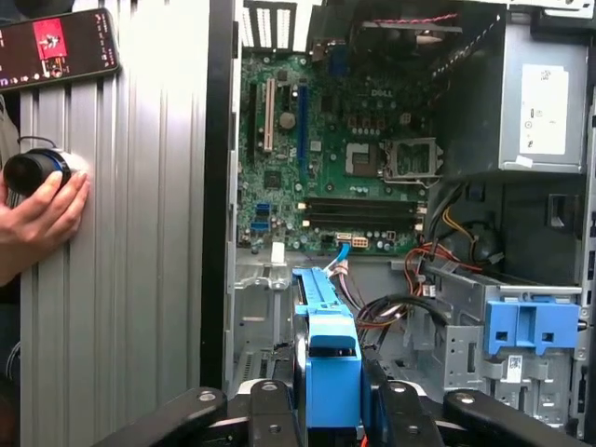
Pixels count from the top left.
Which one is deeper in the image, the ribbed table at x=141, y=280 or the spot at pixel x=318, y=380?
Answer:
the ribbed table at x=141, y=280
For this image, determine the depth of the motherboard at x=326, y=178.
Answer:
about 46.3 cm
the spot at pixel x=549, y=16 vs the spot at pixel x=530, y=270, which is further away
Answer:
the spot at pixel x=530, y=270
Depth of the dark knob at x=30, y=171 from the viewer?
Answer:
about 41.5 cm
